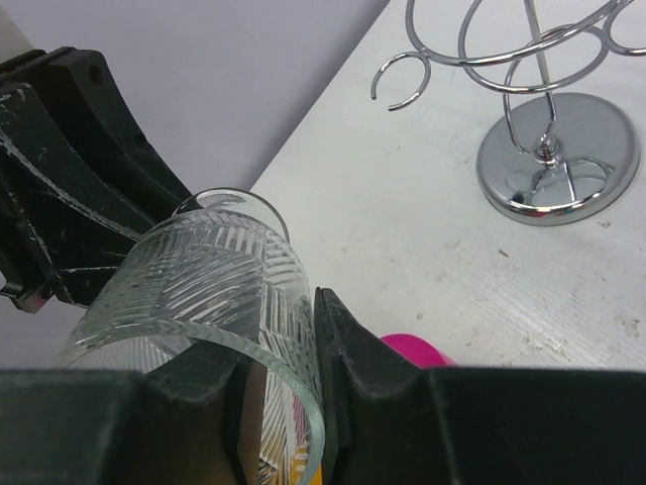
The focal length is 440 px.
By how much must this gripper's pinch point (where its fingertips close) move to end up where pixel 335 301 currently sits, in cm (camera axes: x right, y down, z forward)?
(1.5, -0.1, -2.2)

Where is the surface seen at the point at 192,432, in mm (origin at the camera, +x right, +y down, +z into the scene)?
(-15, 21, 48)

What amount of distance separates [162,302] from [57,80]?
12.4 cm

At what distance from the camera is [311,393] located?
9.4 cm

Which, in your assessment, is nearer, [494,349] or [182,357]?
[182,357]

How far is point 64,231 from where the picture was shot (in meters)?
0.176

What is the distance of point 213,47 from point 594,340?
21.81 inches

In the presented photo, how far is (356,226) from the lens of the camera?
0.578m

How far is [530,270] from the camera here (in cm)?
44.6

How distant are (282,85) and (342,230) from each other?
261mm

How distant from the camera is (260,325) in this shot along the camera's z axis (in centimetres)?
10.5

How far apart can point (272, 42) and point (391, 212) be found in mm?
307

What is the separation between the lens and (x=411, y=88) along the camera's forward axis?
612 millimetres

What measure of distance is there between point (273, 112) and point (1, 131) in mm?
580

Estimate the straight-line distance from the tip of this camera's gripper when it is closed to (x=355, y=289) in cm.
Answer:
40.2

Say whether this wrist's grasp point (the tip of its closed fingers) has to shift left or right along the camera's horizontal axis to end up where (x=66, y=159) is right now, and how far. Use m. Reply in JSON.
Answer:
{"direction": "left", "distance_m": 0.086}

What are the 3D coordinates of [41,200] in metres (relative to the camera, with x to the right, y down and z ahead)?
(-0.110, -0.016, 0.164)

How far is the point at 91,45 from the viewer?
0.494 metres

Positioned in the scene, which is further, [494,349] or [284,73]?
[284,73]

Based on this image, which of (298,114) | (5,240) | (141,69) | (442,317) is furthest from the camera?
(298,114)

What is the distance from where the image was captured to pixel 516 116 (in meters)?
0.490

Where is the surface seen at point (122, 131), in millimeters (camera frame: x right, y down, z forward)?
(-86, -47, 182)

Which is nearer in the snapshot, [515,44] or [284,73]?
[515,44]

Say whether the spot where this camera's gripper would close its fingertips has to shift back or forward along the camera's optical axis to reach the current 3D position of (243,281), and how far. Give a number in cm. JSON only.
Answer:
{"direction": "back", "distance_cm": 3.7}

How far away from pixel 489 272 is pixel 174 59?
0.465 metres

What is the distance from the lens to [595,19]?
0.247 metres

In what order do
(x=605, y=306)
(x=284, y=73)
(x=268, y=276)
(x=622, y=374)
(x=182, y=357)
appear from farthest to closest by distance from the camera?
(x=284, y=73) > (x=605, y=306) > (x=268, y=276) > (x=182, y=357) > (x=622, y=374)
